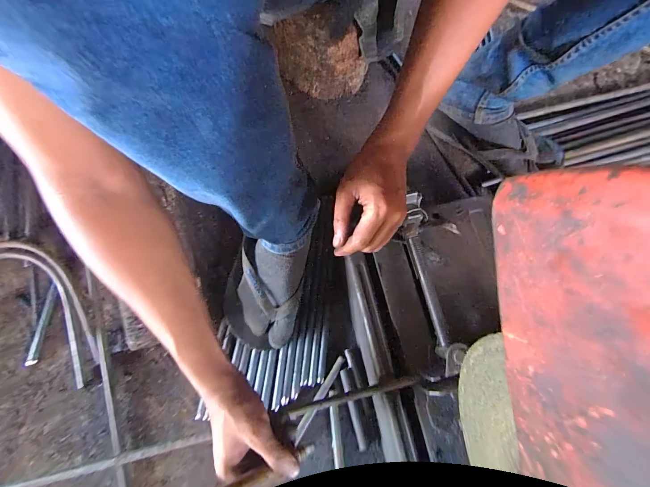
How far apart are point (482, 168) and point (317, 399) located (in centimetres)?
48.2

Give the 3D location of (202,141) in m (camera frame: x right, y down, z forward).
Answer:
(-0.069, -0.057, 0.169)

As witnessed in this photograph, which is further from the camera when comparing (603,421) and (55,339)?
(55,339)

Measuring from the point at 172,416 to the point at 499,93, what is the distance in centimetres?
68.6

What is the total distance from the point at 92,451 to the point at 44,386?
127 millimetres

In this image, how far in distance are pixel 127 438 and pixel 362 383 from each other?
348mm

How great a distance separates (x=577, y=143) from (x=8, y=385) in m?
1.17

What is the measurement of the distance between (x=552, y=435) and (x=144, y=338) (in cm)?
47.0

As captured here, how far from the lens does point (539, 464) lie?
0.12 meters

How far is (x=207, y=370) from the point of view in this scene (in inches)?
12.03

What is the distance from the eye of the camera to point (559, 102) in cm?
62.7

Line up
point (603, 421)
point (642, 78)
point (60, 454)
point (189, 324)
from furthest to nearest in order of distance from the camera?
point (642, 78) > point (60, 454) > point (189, 324) > point (603, 421)

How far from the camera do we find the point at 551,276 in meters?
0.10

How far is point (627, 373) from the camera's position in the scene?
0.08m

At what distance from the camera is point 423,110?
0.31 meters

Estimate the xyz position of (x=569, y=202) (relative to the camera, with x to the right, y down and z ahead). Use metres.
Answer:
(0.076, -0.013, 0.093)

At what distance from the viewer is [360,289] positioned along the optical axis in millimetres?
436

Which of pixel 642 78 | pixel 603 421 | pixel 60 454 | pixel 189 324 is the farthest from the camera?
pixel 642 78

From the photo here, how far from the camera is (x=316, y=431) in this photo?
43.7 cm

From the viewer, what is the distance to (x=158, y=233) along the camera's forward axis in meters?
0.30

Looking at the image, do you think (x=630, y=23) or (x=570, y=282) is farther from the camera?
(x=630, y=23)

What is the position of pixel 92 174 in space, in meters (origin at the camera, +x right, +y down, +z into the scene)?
(-0.199, -0.059, 0.257)

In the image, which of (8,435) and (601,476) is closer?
(601,476)
